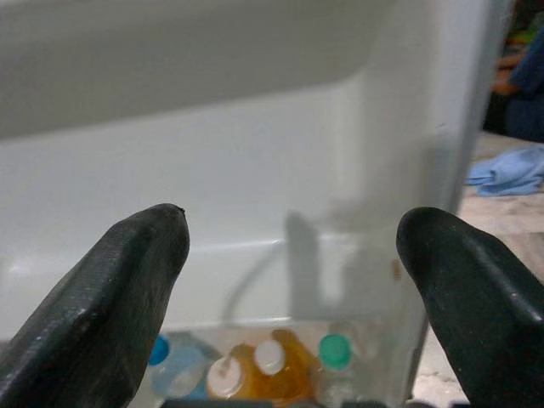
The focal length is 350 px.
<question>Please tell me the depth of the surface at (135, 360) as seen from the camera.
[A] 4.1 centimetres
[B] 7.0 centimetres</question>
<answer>[B]</answer>
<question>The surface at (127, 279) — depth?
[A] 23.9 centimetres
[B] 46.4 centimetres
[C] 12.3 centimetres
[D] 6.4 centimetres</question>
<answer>[D]</answer>
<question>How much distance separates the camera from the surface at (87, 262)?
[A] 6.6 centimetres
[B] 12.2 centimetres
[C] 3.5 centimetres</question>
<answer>[A]</answer>
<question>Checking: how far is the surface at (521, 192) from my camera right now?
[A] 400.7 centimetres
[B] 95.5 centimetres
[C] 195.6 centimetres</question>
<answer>[B]</answer>
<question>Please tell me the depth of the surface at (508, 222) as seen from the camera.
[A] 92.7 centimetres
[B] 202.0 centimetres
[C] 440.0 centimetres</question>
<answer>[A]</answer>
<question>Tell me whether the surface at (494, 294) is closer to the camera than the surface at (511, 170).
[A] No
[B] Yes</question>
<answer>[B]</answer>
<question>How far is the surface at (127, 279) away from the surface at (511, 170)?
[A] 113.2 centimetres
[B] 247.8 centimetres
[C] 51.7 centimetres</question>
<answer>[A]</answer>
